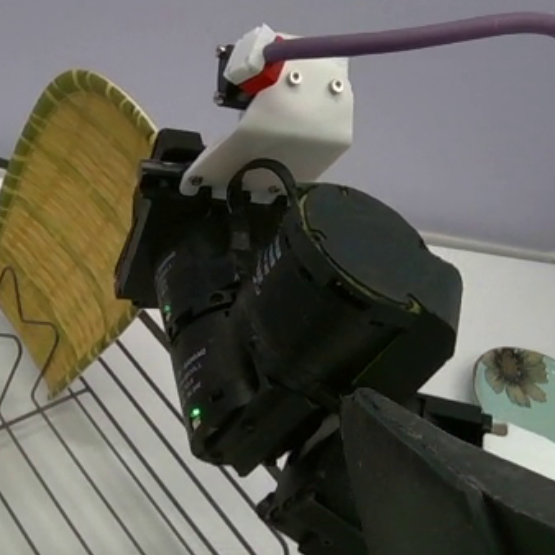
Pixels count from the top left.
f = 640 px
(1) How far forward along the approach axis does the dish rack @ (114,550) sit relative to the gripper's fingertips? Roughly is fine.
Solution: 82 millimetres
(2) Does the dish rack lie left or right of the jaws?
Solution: left
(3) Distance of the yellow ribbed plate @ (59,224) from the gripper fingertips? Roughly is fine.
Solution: 335 millimetres
